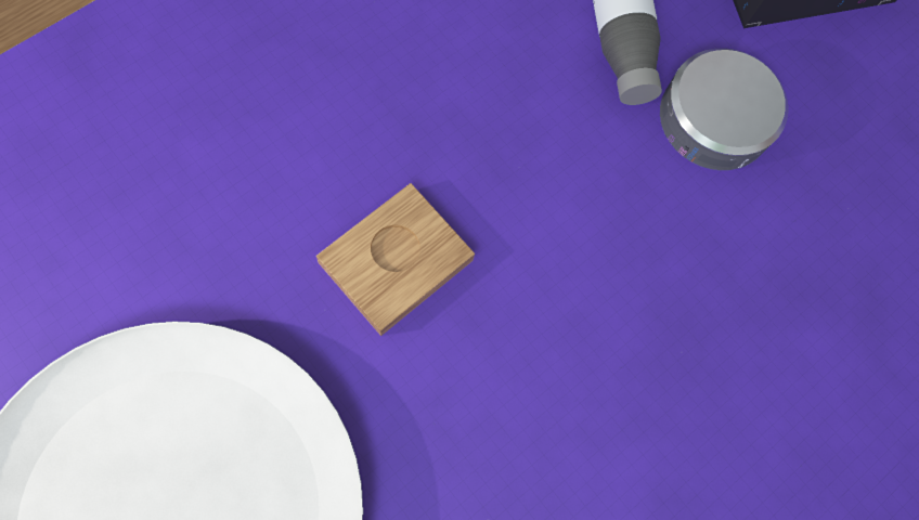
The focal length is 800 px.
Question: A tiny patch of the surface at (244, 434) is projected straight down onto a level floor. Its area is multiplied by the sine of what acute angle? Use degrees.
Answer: 90

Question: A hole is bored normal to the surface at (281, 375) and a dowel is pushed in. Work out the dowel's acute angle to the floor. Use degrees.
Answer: 54

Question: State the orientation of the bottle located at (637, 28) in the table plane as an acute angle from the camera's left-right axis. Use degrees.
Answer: 84

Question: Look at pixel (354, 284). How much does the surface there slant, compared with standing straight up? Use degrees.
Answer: 90

